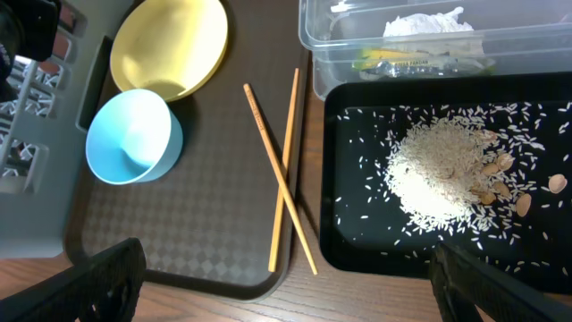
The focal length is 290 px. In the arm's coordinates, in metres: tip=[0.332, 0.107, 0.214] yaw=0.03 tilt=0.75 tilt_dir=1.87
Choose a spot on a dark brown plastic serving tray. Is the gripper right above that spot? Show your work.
Dark brown plastic serving tray: pixel (360, 249)
Where the gripper would land: (336, 253)
Offset right in the image ≈ 0.024 m
Offset up in the image ≈ 0.003 m
Image right, in the arm's axes = (cos(yaw), sin(yaw)) = (cos(0.03), sin(0.03)) = (1.000, 0.030)
Image up, in the arm's axes = (-sin(yaw), cos(yaw)) = (-0.030, 1.000)
Move = offset right × image right + offset up × image up = 0.024 × (1.000, 0.030) + 0.003 × (-0.030, 1.000) = (0.024, 0.004) m
Goal = tip + move = (0.332, 0.107) + (0.024, 0.004) = (0.356, 0.111) m
Distance to move = √(0.024² + 0.004²) = 0.024 m
Lined up (within 0.02 m)? 0.024 ≥ 0.02, so no
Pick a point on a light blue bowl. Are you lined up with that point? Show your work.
Light blue bowl: pixel (134, 146)
Where the gripper would land: (336, 253)
Offset right in the image ≈ -0.263 m
Offset up in the image ≈ 0.136 m
Image right, in the arm's axes = (cos(yaw), sin(yaw)) = (cos(0.03), sin(0.03)) = (1.000, 0.030)
Image up, in the arm's axes = (-sin(yaw), cos(yaw)) = (-0.030, 1.000)
Move = offset right × image right + offset up × image up = -0.263 × (1.000, 0.030) + 0.136 × (-0.030, 1.000) = (-0.267, 0.128) m
Goal = tip + move = (0.332, 0.107) + (-0.267, 0.128) = (0.065, 0.235) m
Distance to move = √((-0.267)² + 0.128²) = 0.296 m
Lined up (within 0.02 m)? 0.296 ≥ 0.02, so no
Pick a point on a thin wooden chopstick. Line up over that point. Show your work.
Thin wooden chopstick: pixel (271, 153)
Where the gripper would land: (336, 253)
Offset right in the image ≈ -0.068 m
Offset up in the image ≈ 0.109 m
Image right, in the arm's axes = (cos(yaw), sin(yaw)) = (cos(0.03), sin(0.03)) = (1.000, 0.030)
Image up, in the arm's axes = (-sin(yaw), cos(yaw)) = (-0.030, 1.000)
Move = offset right × image right + offset up × image up = -0.068 × (1.000, 0.030) + 0.109 × (-0.030, 1.000) = (-0.071, 0.107) m
Goal = tip + move = (0.332, 0.107) + (-0.071, 0.107) = (0.261, 0.214) m
Distance to move = √((-0.071)² + 0.107²) = 0.128 m
Lined up to begin with (within 0.02 m)? 0.128 ≥ 0.02, so no
